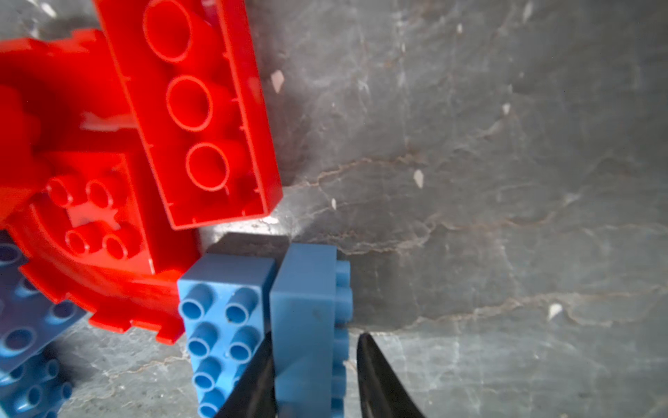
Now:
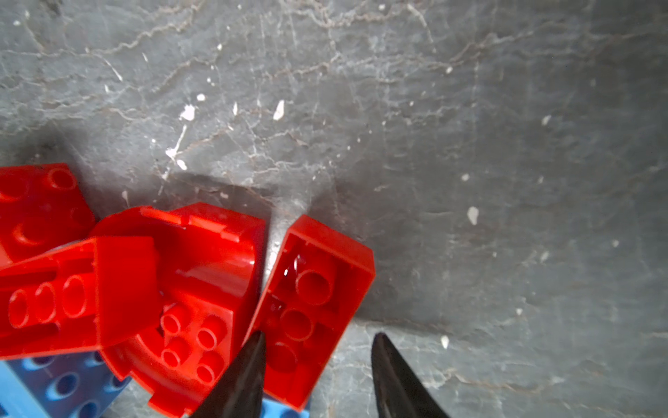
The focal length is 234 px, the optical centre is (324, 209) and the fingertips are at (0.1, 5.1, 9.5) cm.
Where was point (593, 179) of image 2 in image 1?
out of view
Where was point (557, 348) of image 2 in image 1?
[565, 151]
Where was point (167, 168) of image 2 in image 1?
[33, 20]
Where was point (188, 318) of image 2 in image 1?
[82, 185]
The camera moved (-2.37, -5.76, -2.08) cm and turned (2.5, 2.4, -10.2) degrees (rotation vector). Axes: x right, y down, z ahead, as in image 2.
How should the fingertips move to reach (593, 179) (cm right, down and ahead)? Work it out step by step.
Match in image 1: out of view, so can't triangulate
Estimated depth: about 8.6 cm
Right of the camera = (x - centre x) * depth / focal length = (593 - 324) * 8.6 / 234 = 9.9 cm
Down from the camera = (y - centre y) * depth / focal length = (179 - 209) * 8.6 / 234 = -1.1 cm
From the fingertips = (right, down, depth) - fingertips = (9.9, -1.1, 8.6) - (0.1, 5.1, 9.5) = (9.8, -6.2, -0.9) cm
Is that point where the fingertips would close? no
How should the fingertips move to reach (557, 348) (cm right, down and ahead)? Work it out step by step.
Match in image 1: (565, 151)
Lens distortion: small, but non-square pixels can throw off triangulation
Estimated depth: about 10.3 cm
Right of the camera: about 10.3 cm
Down from the camera: about 5.7 cm
From the fingertips = (right, down, depth) - fingertips = (10.3, 5.7, 10.3) - (0.1, 5.1, 9.5) = (10.2, 0.6, 0.8) cm
Is that point where the fingertips would close? no
